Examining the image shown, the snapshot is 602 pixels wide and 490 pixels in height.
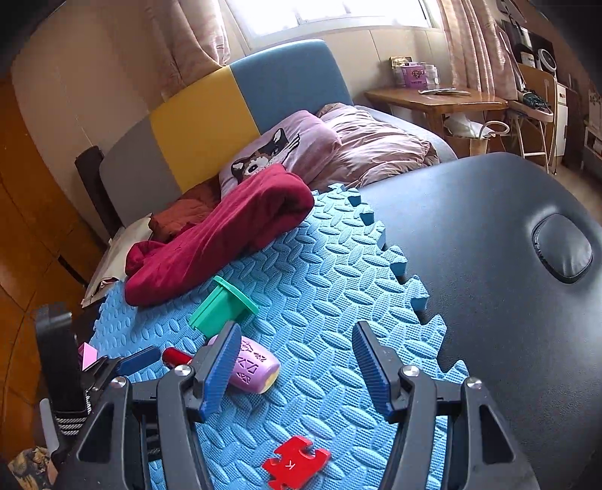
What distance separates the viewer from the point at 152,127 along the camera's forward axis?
67.3 centimetres

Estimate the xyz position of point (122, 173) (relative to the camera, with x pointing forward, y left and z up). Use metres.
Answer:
(0.745, 0.765, 0.393)

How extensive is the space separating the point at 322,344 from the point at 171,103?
3.161 feet

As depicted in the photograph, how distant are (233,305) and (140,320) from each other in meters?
0.20

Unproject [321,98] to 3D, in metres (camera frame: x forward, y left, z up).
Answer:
(0.690, -0.092, 0.604)

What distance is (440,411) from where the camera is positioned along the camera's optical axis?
0.201 ft

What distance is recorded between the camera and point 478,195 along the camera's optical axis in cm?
25.7

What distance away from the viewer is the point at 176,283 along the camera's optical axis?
284mm

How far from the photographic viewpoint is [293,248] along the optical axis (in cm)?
28.7

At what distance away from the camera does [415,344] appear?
0.16 meters

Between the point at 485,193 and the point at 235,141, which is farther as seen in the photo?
the point at 235,141

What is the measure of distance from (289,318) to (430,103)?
32.96 inches

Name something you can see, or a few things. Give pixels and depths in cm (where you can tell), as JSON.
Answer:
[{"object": "pink block", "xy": [87, 354]}, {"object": "red cylinder", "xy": [177, 357], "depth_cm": 19.8}, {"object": "purple roller", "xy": [254, 367], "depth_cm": 16.7}, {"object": "dark padded table", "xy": [489, 263], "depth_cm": 18.5}, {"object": "mat", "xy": [319, 263], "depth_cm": 25.5}, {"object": "green spool", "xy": [222, 307], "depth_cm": 21.7}]

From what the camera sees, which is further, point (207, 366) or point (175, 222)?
point (175, 222)

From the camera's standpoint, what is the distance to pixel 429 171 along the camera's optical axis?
33.6 centimetres

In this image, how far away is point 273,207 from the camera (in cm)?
25.5

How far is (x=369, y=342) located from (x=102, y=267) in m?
0.95

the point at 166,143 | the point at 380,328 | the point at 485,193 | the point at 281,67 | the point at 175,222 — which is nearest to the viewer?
the point at 380,328
